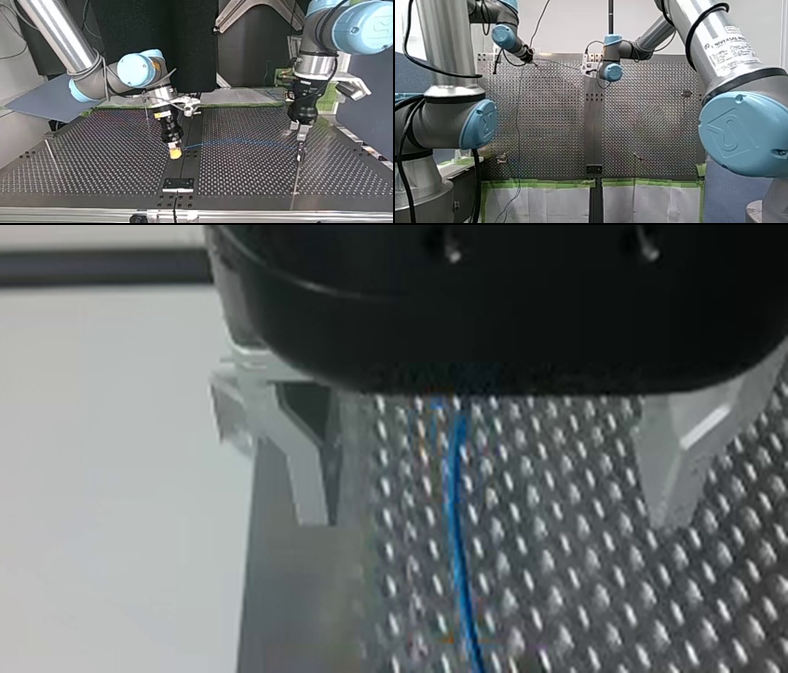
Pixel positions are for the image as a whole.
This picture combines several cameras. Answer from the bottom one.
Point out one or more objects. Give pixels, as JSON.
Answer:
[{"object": "blue cable", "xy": [461, 554]}]

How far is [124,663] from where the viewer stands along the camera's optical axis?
38.6 cm

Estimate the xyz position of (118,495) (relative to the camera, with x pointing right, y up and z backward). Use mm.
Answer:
(-141, -24, -463)

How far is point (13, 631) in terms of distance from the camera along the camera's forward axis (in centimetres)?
40.0

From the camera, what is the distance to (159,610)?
1.335 ft

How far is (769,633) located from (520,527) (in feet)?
0.37

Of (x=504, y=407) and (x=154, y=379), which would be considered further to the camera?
(x=154, y=379)

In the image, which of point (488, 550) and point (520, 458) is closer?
point (488, 550)

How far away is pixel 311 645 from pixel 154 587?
9.6 centimetres

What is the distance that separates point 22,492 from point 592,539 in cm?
28.9

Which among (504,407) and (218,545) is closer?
(218,545)

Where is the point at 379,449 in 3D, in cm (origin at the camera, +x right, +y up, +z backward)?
(-0.7, 0.0, -44.6)

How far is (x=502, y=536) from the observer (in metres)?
0.40

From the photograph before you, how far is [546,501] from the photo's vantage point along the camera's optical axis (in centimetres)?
41.8

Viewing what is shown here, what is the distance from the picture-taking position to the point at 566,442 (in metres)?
0.45

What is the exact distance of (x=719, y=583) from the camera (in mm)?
382

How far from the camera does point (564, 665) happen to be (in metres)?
0.35

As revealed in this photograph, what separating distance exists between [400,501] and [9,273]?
363 millimetres
